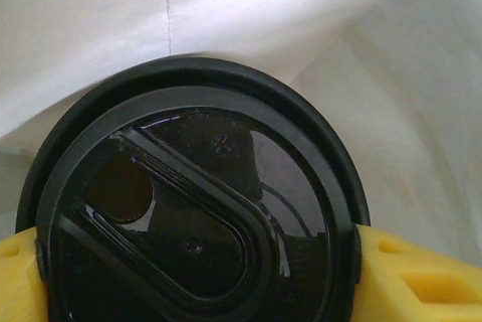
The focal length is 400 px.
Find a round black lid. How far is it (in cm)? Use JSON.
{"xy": [195, 201], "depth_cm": 8.6}
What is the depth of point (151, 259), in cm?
8.3
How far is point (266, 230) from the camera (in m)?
0.08
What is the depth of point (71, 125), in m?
0.10
